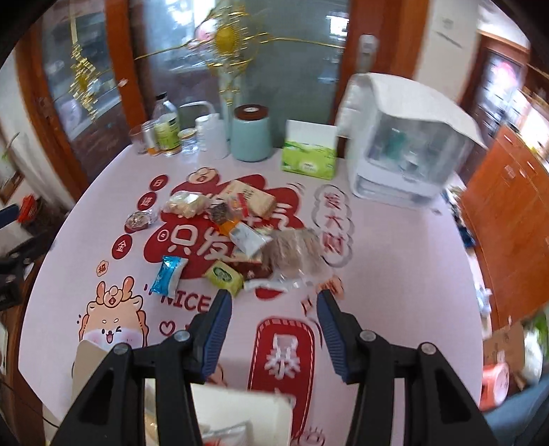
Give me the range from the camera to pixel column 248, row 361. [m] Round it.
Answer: It's about 0.27 m away.
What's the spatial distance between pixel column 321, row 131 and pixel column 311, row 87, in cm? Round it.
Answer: approx 13 cm
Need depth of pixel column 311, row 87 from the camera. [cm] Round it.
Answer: I'd say 49 cm.
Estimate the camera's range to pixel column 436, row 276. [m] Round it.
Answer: Close to 0.37 m.
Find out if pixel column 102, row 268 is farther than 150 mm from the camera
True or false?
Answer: true
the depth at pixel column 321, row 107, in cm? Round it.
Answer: It's roughly 53 cm from the lens.
